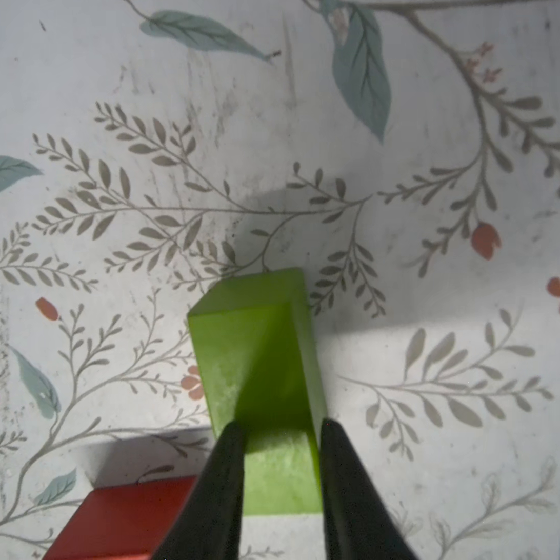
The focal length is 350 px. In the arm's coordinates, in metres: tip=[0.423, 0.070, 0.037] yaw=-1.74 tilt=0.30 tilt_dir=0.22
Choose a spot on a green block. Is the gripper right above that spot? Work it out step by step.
Green block: at (249, 319)
Where the gripper would land: (289, 443)
Gap right in the image: about -0.010 m
Gap up in the image: about 0.034 m
Image right, in the arm's axes = (cos(yaw), sin(yaw)) = (cos(-1.74), sin(-1.74)) = (-0.168, -0.986)
Image up, in the arm's axes = (-sin(yaw), cos(yaw)) = (0.986, -0.168)
Move = gap right * image right + gap up * image up = -0.010 * (-0.168, -0.986) + 0.034 * (0.986, -0.168) = (0.035, 0.004) m
Goal = tip + move = (0.423, 0.070) + (0.035, 0.004) = (0.458, 0.074) m
Length of the move = sqrt(0.035^2 + 0.004^2) = 0.035 m
Lined up (within 0.02 m)? 0.035 >= 0.02, so no
